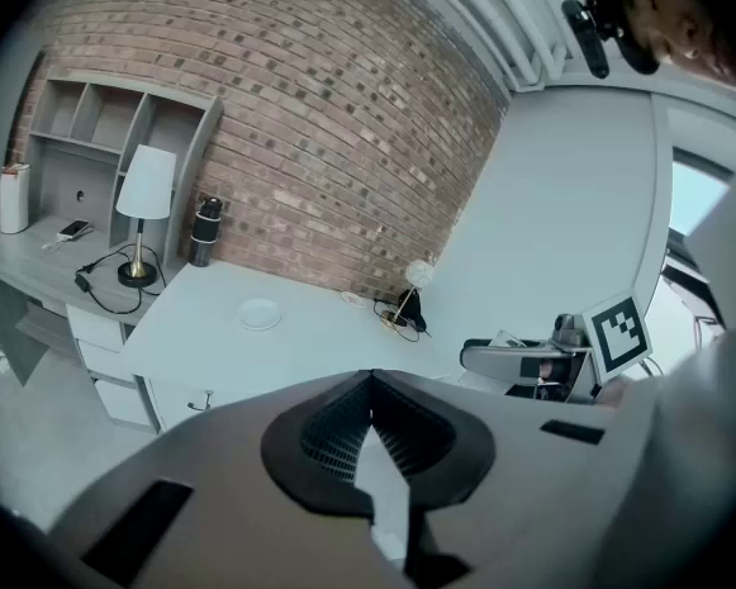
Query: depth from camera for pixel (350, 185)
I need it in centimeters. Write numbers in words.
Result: seventy-eight centimetres
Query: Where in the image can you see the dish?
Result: (260, 317)
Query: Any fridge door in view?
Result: no
